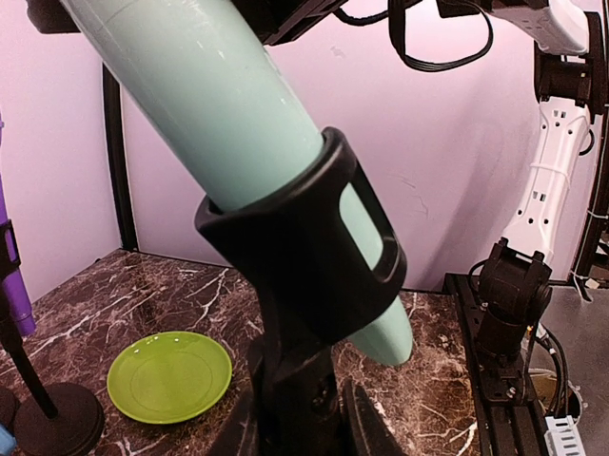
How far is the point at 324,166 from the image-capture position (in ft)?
0.214

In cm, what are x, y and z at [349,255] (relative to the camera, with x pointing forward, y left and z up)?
(7.2, -1.2, -0.6)

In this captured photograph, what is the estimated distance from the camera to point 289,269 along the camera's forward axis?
0.068m

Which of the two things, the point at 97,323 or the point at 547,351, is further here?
the point at 97,323

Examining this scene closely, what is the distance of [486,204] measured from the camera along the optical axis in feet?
1.680

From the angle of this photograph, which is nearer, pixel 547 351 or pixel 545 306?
pixel 545 306

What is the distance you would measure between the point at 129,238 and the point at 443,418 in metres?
0.746

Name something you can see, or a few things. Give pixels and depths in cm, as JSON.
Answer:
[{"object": "stand", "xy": [309, 271], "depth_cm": 6.8}]

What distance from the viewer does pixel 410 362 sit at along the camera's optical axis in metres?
0.367

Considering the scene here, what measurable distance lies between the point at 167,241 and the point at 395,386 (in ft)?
1.946

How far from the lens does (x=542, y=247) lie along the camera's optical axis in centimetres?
28.1

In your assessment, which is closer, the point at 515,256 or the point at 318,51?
the point at 515,256

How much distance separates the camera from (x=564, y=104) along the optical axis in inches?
10.56

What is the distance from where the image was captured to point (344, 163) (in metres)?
0.068

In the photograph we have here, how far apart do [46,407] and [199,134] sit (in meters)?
0.355

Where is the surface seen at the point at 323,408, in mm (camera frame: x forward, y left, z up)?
(72, -7, -44)

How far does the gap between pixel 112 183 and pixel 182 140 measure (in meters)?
0.750

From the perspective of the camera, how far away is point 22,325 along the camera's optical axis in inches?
9.09
